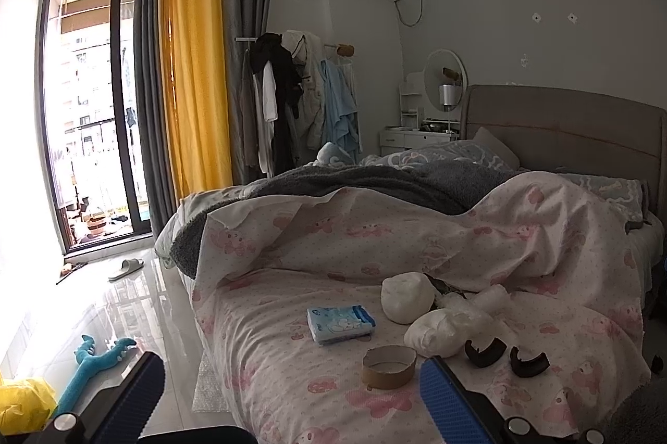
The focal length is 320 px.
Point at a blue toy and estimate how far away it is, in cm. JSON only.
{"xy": [90, 364], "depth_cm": 92.6}
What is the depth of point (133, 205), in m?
2.157
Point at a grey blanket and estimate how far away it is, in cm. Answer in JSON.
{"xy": [447, 188], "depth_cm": 55.8}
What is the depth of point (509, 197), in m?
0.429
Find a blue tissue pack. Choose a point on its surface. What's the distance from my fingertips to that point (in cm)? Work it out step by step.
Where the fingertips would meet: pixel (289, 349), depth ≈ 13.1 cm
Blue tissue pack: pixel (331, 324), depth ≈ 36.1 cm
Forward = object depth − fingertip depth = 36.1 − 13.1 = 23.0 cm
Right of the fingertips ≈ 4.8 cm
Down from the fingertips ≈ 3.2 cm
Total distance = √(forward² + right² + down²) = √(23.0² + 4.8² + 3.2²) = 23.7 cm
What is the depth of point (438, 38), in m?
1.951
